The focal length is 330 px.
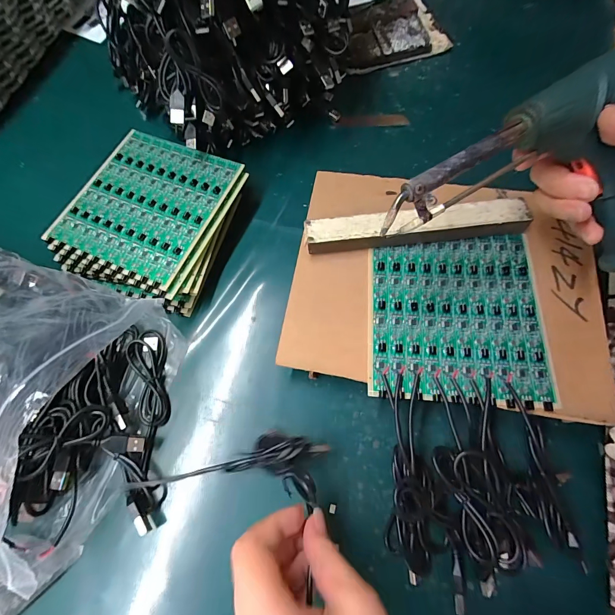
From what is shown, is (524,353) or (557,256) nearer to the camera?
(524,353)

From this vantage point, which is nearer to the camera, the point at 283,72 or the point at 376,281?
the point at 376,281

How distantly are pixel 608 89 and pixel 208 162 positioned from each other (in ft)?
1.062

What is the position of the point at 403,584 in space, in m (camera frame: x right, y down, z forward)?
(0.069, 0.200, 0.239)

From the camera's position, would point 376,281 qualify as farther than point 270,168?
No

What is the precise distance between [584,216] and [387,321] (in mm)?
152

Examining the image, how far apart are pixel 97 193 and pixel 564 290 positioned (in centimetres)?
45.1

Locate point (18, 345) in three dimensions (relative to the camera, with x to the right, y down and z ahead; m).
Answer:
(-0.175, 0.023, 0.200)

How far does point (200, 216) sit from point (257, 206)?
0.075 metres

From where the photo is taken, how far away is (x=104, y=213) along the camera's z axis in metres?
0.332

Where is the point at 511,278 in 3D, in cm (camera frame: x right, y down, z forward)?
(17.7, -2.6, 28.9)

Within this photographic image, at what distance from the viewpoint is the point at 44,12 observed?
484 mm

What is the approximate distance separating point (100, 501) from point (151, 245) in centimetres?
21.9

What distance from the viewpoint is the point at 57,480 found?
0.846ft

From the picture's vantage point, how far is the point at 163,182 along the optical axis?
344mm

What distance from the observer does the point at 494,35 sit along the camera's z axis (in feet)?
1.506

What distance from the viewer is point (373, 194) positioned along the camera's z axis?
0.336 meters

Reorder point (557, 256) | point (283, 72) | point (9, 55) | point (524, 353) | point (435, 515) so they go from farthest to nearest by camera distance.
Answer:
point (9, 55) > point (283, 72) > point (557, 256) > point (524, 353) > point (435, 515)

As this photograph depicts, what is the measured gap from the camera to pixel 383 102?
430 mm

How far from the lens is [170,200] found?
1.101ft

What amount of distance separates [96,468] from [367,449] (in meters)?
0.231

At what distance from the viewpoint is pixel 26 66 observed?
476 millimetres

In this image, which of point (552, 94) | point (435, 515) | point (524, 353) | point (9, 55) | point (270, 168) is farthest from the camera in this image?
point (9, 55)
